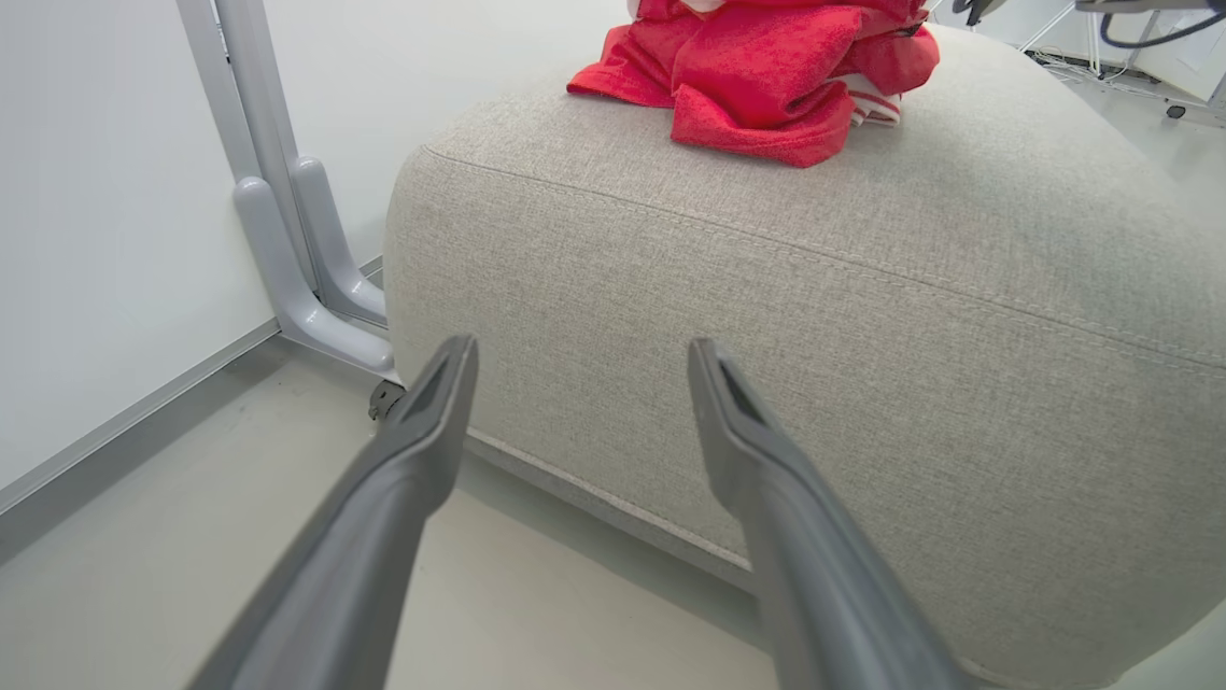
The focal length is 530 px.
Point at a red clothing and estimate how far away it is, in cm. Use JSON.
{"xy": [750, 39], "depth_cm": 27.3}
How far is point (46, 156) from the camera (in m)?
0.36
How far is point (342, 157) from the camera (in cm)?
59.2
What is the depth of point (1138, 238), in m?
0.24
